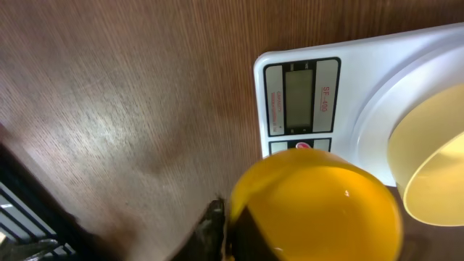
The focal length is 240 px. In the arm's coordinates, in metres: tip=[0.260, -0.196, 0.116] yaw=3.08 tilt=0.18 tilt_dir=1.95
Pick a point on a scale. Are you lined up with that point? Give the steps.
Scale: at (338, 90)
Spot straight below the gripper: (220, 83)
Gap right in the picture: about 0.092 m
Gap up in the picture: about 0.004 m
Picture right, in the arm's axes = (cos(yaw), sin(yaw)) = (cos(3.08), sin(3.08)) = (-0.998, 0.062)
Picture up, in the arm's axes = (-sin(yaw), cos(yaw)) = (-0.062, -0.998)
Move = gap right * picture right + gap up * picture up = 0.092 * (-0.998, 0.062) + 0.004 * (-0.062, -0.998) = (-0.092, 0.002) m
Target = tip + move = (0.260, -0.196) + (-0.092, 0.002) = (0.168, -0.194) m
Length of the move = sqrt((-0.092)^2 + 0.002^2) = 0.092 m
Lined up (within 0.02 m)? 0.092 >= 0.02, so no
